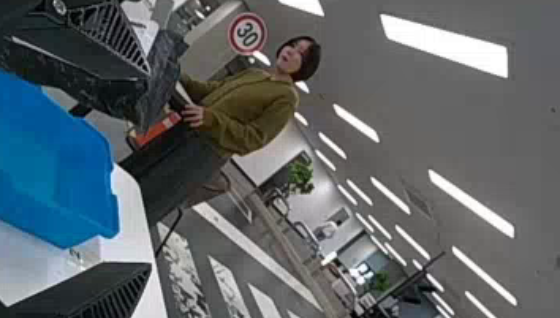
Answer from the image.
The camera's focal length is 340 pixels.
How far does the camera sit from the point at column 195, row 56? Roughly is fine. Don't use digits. Six hundred sixty-three centimetres
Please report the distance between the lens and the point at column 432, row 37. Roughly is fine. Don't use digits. Two hundred eighty centimetres
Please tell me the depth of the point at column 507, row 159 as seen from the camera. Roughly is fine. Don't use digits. Three hundred twelve centimetres
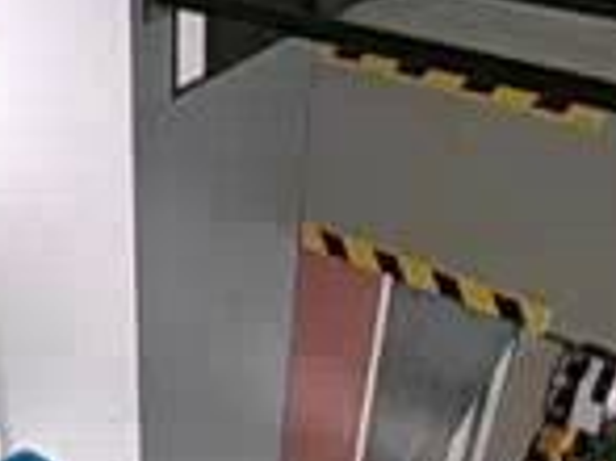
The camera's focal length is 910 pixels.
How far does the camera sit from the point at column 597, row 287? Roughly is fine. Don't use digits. Two hundred forty-nine centimetres
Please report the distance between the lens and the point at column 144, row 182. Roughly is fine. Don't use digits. Two hundred five centimetres
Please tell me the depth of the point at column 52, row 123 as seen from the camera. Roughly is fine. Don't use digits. Fifty-four centimetres
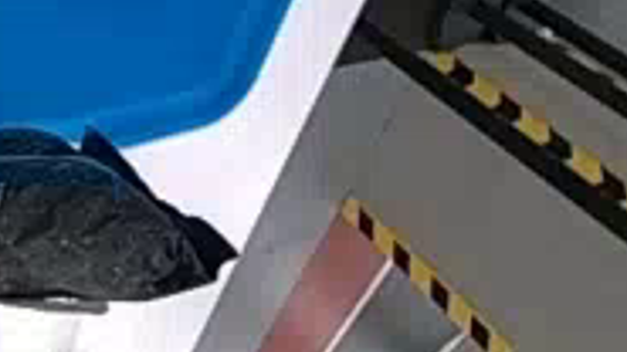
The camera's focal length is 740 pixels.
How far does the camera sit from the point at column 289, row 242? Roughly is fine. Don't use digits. Two hundred eighty-two centimetres
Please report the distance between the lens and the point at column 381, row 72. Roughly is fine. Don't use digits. Two hundred forty centimetres
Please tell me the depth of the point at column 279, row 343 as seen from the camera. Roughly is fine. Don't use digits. Three hundred sixty-two centimetres
